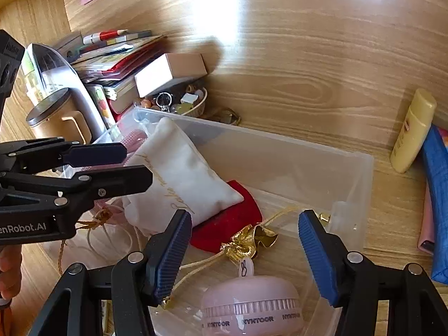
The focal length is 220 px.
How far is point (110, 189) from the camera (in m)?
0.109
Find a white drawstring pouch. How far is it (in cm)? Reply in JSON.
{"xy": [180, 173], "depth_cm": 17.9}
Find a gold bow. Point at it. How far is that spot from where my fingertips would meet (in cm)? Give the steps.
Where the fingertips would meet: pixel (245, 221), depth ≈ 12.9 cm
Gold bow: pixel (241, 244), depth ≈ 16.3 cm
Forward = object depth − fingertip depth = 16.3 − 12.9 = 3.4 cm
Right of the fingertips ≈ -0.3 cm
Down from the fingertips ≈ 2.9 cm
Distance = √(forward² + right² + down²) = √(3.4² + (-0.3)² + 2.9²) = 4.5 cm
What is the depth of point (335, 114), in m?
0.265
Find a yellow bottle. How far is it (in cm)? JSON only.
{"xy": [412, 131], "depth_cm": 18.6}
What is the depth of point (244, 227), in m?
0.170
